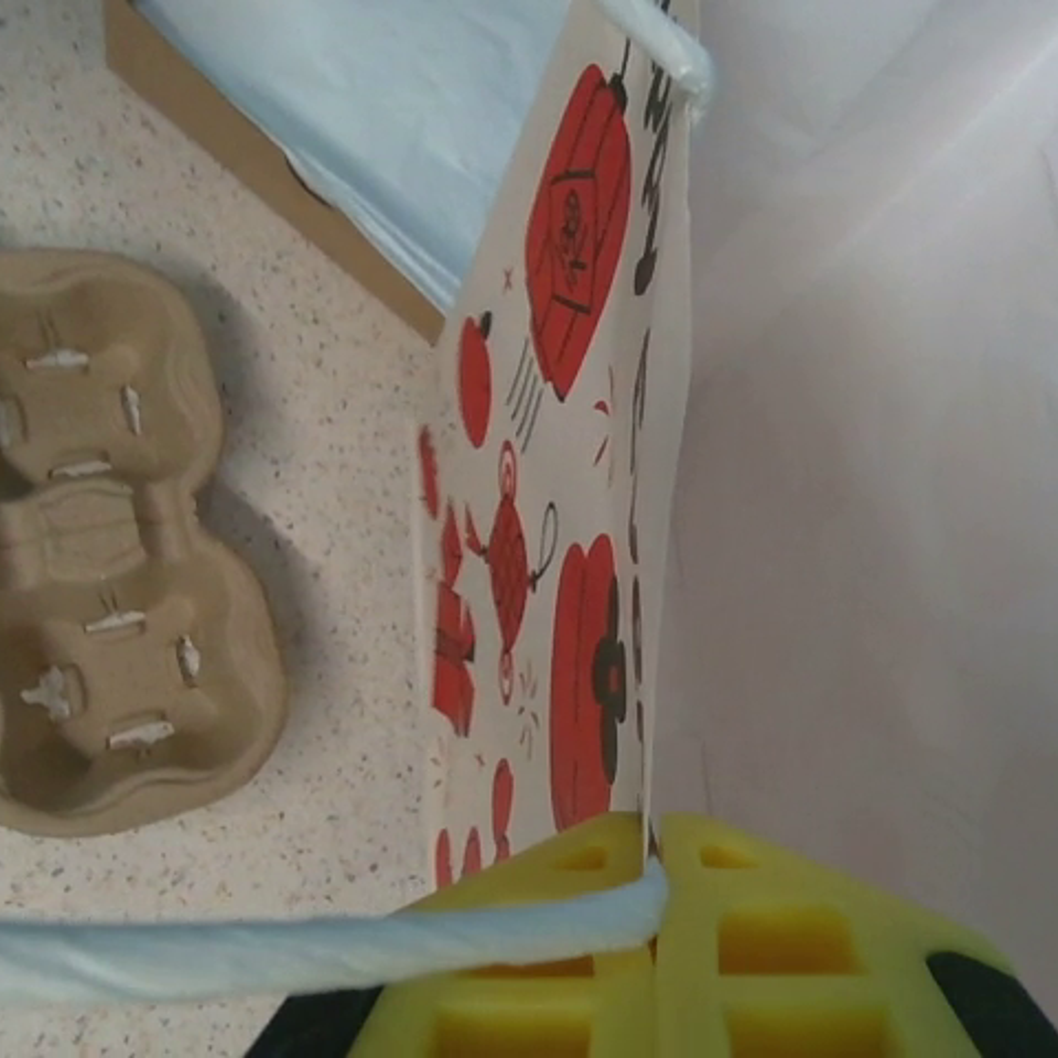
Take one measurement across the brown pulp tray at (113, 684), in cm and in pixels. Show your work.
True size ≈ 21.3 cm
Edges: (110, 256), (110, 832)
Apparent size = 832 - 256 = 576 px
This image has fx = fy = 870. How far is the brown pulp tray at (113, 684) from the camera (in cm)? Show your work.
Distance from the camera = focal length × true size / apparent size = 870 × 21.3 / 576 = 32.2 cm
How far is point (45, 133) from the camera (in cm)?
36.1
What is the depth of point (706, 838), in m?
0.08
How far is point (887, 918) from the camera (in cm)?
6.8
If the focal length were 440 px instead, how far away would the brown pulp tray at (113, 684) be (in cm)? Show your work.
Distance from the camera = focal length × true size / apparent size = 440 × 21.3 / 576 = 16.3 cm
